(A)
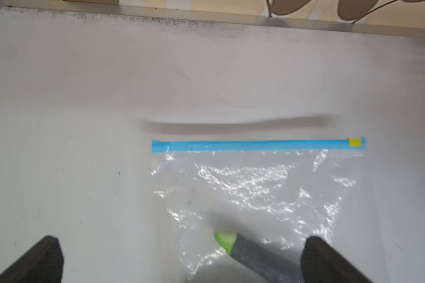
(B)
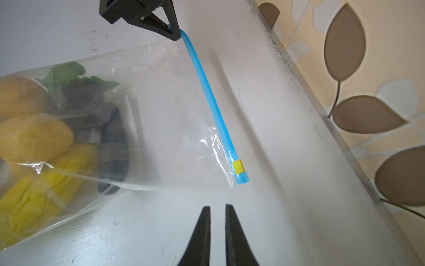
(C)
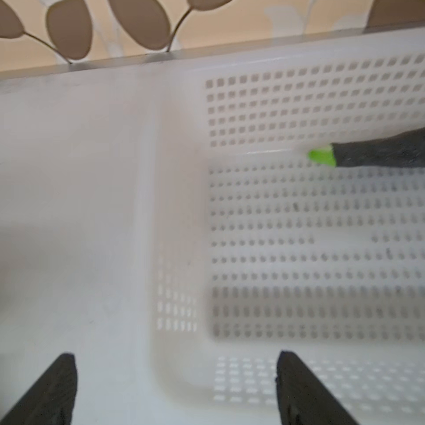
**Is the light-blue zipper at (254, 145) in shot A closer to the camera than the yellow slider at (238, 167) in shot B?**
nope

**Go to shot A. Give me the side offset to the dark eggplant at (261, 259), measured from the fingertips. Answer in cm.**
right: 9.0

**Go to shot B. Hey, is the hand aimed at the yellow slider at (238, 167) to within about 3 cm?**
nope

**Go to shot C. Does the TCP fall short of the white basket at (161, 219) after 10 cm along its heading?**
yep

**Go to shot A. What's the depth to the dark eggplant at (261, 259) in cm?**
27.2

